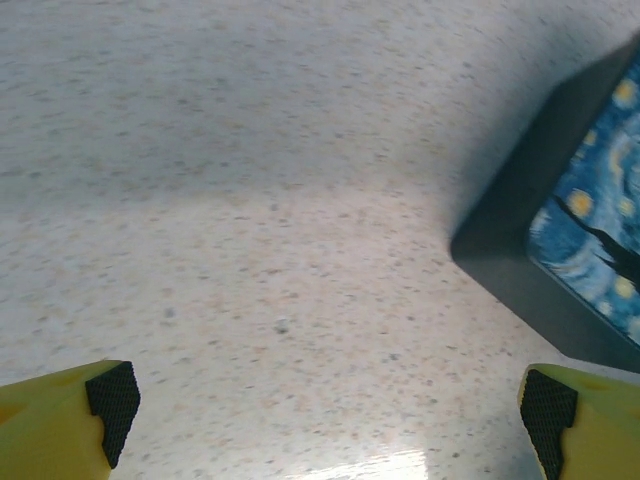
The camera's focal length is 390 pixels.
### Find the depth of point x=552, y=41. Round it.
11 inches.

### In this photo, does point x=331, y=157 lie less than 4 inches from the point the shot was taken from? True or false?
False.

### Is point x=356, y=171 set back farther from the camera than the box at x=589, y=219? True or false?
True.

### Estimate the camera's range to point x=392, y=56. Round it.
10 inches.

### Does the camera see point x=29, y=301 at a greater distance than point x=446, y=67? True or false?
False.

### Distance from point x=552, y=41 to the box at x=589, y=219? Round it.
7 inches.

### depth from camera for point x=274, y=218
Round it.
9 inches.

